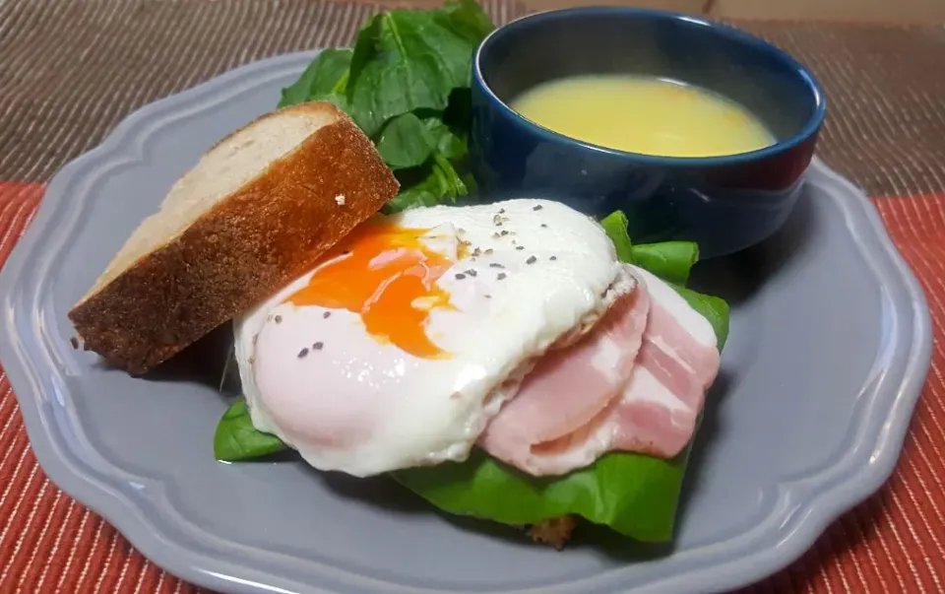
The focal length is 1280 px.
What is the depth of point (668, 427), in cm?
32.2
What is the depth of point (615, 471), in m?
0.316
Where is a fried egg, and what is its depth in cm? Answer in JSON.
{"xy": [420, 329], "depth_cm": 31.8}
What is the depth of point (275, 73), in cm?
48.2
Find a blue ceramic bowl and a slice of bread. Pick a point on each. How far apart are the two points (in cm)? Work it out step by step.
Blue ceramic bowl: at (644, 178), depth ≈ 37.4 cm
Slice of bread: at (234, 234), depth ≈ 34.1 cm
Gap across the image ≈ 11.5 cm
Depth gap = 37.4 - 34.1 = 3.3 cm
Distance = √(gap across the image² + depth gap²) = √(11.5² + 3.3²) = 12.0 cm
